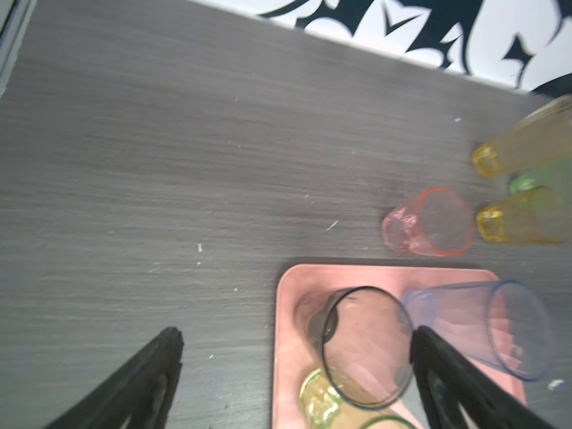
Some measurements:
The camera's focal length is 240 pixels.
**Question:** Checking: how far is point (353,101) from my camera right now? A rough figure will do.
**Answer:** 419 millimeters.

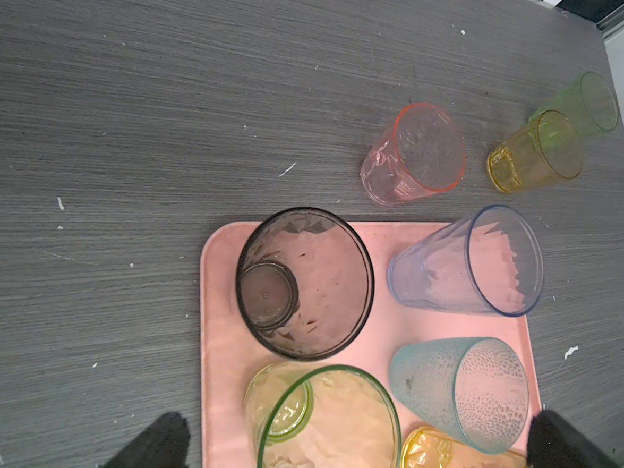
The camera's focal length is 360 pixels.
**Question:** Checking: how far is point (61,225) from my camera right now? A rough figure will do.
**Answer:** 301 millimeters.

